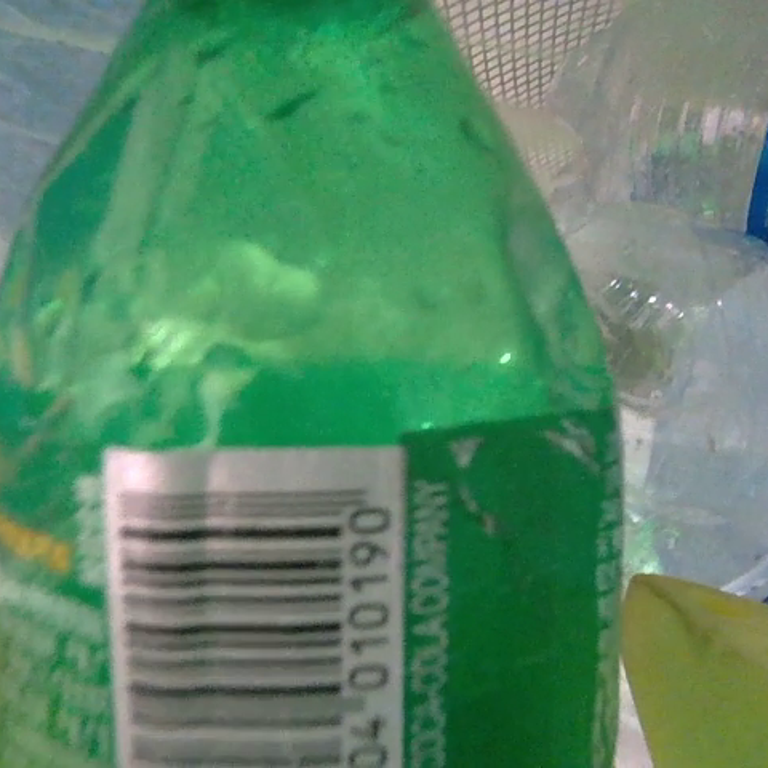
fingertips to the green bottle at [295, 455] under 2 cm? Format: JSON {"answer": false}
